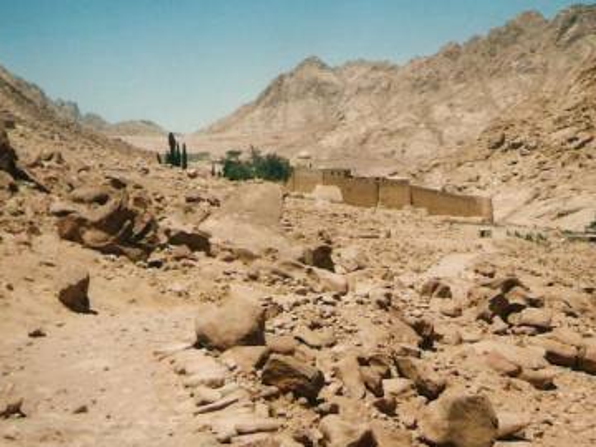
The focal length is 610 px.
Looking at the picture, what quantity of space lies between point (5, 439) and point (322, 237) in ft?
33.7

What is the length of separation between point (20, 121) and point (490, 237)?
21657mm

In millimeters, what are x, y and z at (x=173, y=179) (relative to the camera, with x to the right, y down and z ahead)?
(-3807, -1411, 20128)

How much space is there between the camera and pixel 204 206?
14932 millimetres

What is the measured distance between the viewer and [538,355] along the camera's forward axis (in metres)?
9.63

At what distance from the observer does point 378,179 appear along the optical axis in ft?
102

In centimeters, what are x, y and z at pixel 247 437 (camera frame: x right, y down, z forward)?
(-38, 176, 522)

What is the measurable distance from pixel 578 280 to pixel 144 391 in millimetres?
14509

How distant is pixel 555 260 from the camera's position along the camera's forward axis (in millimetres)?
19813

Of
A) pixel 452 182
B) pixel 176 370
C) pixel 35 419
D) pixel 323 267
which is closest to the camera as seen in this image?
pixel 35 419

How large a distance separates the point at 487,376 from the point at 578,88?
45136 mm

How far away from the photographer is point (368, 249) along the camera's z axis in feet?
55.6

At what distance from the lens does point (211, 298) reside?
10127 millimetres

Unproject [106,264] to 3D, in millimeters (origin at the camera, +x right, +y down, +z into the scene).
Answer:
(-3042, 649, 10711)

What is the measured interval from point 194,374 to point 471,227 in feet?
72.3

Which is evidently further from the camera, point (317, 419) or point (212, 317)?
point (212, 317)

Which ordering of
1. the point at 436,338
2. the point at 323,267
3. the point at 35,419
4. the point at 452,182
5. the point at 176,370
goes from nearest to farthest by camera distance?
the point at 35,419 → the point at 176,370 → the point at 436,338 → the point at 323,267 → the point at 452,182

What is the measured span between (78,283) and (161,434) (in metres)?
4.10

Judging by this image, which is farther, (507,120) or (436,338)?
(507,120)

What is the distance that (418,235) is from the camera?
21367 millimetres

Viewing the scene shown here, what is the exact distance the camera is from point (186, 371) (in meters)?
6.71

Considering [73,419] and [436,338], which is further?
[436,338]

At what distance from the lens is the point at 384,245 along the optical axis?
58.9 ft
